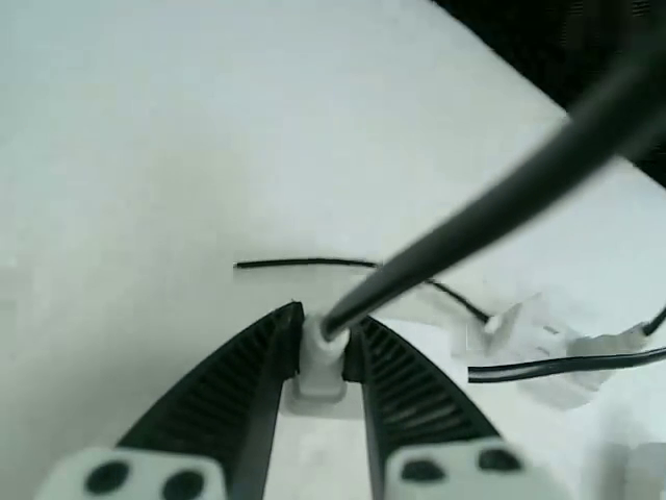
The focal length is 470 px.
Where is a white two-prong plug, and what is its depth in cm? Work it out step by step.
Location: (317, 365)
Endpoints: (299, 355), (343, 361)
Size in pixels = sqrt((343 - 299)^2 + (361 - 355)^2) = 44 px
Real size: about 1.2 cm
Distance from the camera = focal length * real size / size in pixels = 470 * 1.2 / 44 = 12.8 cm
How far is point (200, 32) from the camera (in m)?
0.31
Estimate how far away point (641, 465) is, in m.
0.21
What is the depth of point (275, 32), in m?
0.32
